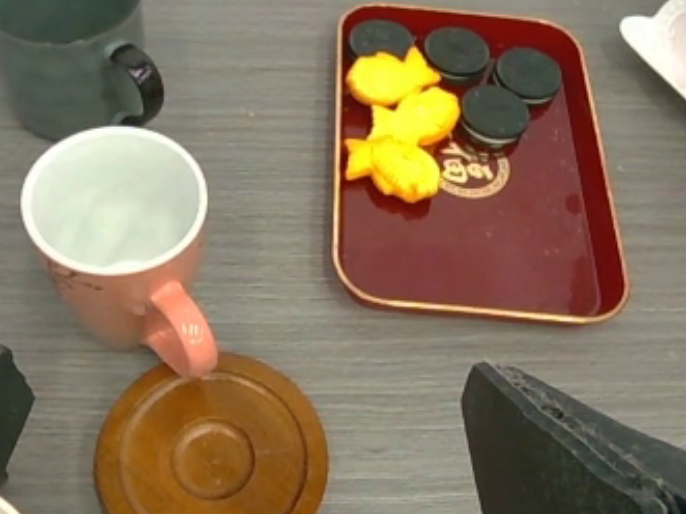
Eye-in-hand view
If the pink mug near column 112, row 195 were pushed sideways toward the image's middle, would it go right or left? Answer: right
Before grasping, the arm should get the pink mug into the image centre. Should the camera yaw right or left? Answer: left
